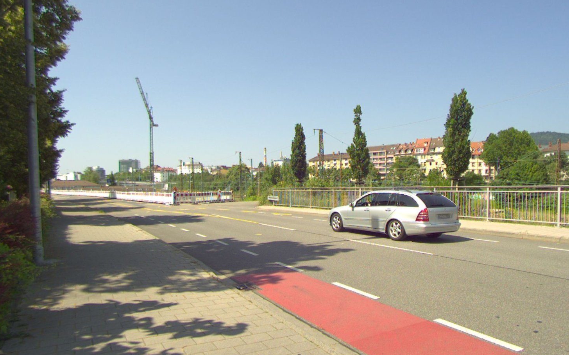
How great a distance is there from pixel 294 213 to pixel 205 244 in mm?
9234

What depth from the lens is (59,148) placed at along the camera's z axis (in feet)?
67.8

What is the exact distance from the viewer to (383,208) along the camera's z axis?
11.0m

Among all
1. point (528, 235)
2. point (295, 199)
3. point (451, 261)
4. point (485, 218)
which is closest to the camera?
point (451, 261)

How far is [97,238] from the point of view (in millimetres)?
9638

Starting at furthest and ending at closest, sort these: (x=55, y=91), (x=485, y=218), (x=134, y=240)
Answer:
(x=55, y=91) → (x=485, y=218) → (x=134, y=240)

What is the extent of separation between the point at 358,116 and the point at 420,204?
14.6m

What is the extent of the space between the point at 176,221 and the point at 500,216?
40.3 ft

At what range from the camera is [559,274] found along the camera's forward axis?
582 cm

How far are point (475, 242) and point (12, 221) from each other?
9200 mm

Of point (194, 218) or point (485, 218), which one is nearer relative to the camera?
point (485, 218)

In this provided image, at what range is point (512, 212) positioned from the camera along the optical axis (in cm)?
1516

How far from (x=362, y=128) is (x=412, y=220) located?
47.2 ft

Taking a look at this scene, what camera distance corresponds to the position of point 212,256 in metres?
8.14

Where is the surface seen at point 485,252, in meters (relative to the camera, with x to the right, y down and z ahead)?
(4.11, 1.47, 7.79)

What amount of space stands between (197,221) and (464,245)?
999 centimetres

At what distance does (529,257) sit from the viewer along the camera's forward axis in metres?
7.12

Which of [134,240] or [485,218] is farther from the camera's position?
[485,218]

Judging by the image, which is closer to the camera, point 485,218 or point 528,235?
point 528,235

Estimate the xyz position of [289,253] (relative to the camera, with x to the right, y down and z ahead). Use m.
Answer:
(0.11, 1.56, 8.11)

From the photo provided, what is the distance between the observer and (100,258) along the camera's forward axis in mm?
7187

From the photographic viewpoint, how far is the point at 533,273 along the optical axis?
593cm

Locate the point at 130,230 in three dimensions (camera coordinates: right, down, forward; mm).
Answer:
(-4626, 1547, 11522)
